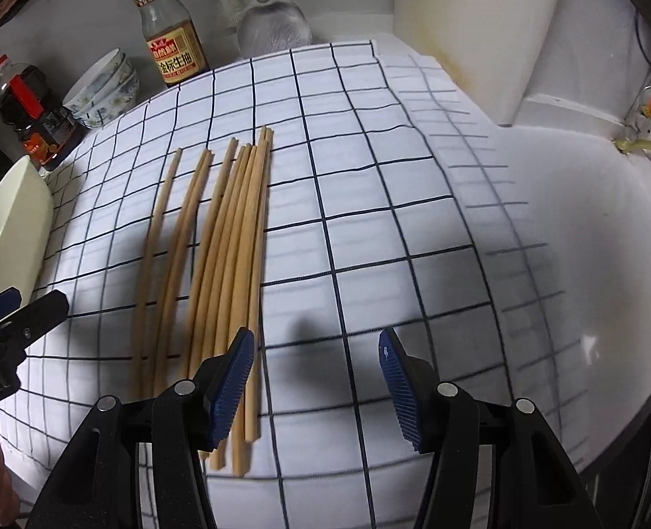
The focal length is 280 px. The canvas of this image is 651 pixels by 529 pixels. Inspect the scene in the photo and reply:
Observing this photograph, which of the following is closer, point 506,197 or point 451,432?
point 451,432

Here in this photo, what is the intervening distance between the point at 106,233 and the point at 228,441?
8.42 inches

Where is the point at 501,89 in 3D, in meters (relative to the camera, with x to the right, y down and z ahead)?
(0.177, -0.175, 0.193)

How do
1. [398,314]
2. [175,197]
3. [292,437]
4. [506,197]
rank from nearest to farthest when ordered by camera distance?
[292,437] → [398,314] → [506,197] → [175,197]

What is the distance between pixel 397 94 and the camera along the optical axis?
9.45 inches

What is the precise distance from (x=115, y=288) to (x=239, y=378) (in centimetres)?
16.3

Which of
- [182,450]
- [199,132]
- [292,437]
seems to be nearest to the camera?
[182,450]

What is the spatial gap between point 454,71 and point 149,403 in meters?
0.385

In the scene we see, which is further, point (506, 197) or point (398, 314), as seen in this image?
point (506, 197)

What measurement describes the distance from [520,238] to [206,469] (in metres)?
0.262

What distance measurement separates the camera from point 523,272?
6.21 inches

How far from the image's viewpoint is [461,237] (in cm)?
17.0

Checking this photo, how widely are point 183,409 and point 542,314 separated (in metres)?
0.206

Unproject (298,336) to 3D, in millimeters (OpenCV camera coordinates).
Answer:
(-15, 41, 155)

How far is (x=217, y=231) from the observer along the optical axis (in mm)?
185

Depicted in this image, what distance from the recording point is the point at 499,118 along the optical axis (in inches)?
8.56

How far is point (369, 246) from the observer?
0.570ft

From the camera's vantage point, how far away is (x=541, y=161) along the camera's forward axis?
20.2 centimetres

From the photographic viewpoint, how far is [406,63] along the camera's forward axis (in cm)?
24.8

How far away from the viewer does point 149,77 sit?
300mm

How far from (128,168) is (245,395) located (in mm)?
265

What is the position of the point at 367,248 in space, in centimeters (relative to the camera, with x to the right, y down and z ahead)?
(2.6, -1.0, 17.3)

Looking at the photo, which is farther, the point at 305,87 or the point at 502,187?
the point at 305,87
